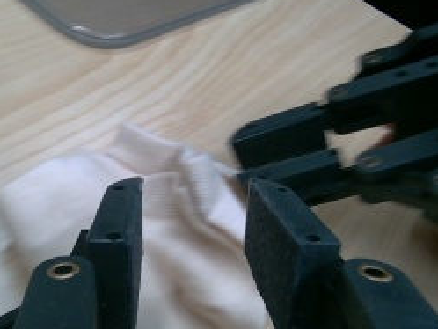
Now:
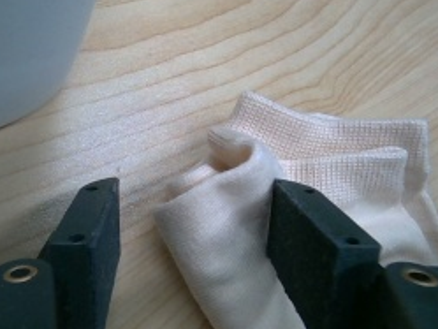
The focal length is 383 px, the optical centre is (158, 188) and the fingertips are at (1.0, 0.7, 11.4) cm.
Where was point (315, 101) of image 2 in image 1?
[173, 123]
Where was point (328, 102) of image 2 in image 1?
[184, 123]
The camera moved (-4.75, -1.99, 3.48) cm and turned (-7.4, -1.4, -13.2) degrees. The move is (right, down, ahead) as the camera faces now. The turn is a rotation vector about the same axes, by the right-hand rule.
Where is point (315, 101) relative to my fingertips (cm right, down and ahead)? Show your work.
In image 1: (173, 123)
Lens distortion: small
Corrected for the turn = (173, 123) rotated by (7.4, 1.4, 13.2) degrees = (204, 77)
Disparity in x = 204 − 315 = -111 px
Pixels from centre = 204 − 158 = 46 px
Depth = (focal length × move right − pixels from centre × move ahead) / disparity = (383 × (-4.75) − 46 × 3.48) / (-111) = (-1819.25 − 160.08) / (-111) = -1979.33 / (-111) = 17.8 cm
Right of the camera = (x − centre x) × depth / focal length = (315 − 158) × 17.8 / 383 = 7.3 cm
Down from the camera = (y − centre y) × depth / focal length = (101 − 188) × 17.8 / 383 = -4.0 cm
From the fingertips = (right, down, depth) − fingertips = (7.3, -4.0, 17.8) − (1.0, 0.7, 11.4) = (6.3, -4.7, 6.4) cm
Between the fingers? no
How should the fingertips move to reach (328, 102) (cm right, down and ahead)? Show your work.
In image 1: (184, 123)
Lens distortion: small
Corrected for the turn = (184, 123) rotated by (7.4, 1.4, 13.2) degrees = (215, 80)
Disparity in x = 215 − 328 = -113 px
Pixels from centre = 215 − 158 = 57 px
Depth = (focal length × move right − pixels from centre × move ahead) / disparity = (383 × (-4.75) − 57 × 3.48) / (-113) = (-1819.25 − 198.36) / (-113) = -2017.61 / (-113) = 17.9 cm
Right of the camera = (x − centre x) × depth / focal length = (328 − 158) × 17.9 / 383 = 7.9 cm
Down from the camera = (y − centre y) × depth / focal length = (102 − 188) × 17.9 / 383 = -4.0 cm
From the fingertips = (right, down, depth) − fingertips = (7.9, -4.0, 17.9) − (1.0, 0.7, 11.4) = (6.9, -4.7, 6.5) cm
Between the fingers? no
